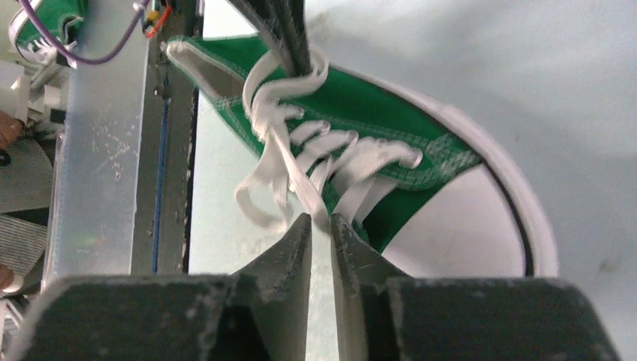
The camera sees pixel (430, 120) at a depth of 15.2 cm.
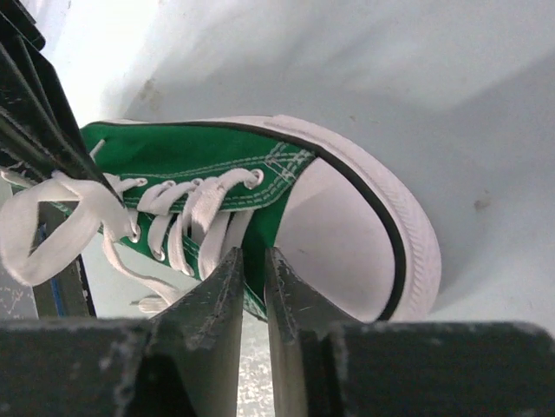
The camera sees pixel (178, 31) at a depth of 24.0 cm.
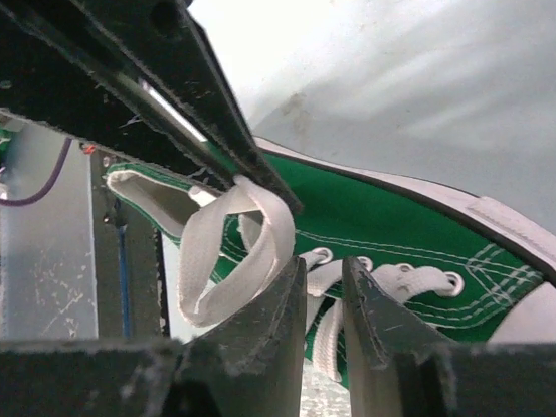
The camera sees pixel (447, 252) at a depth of 14.3 cm.
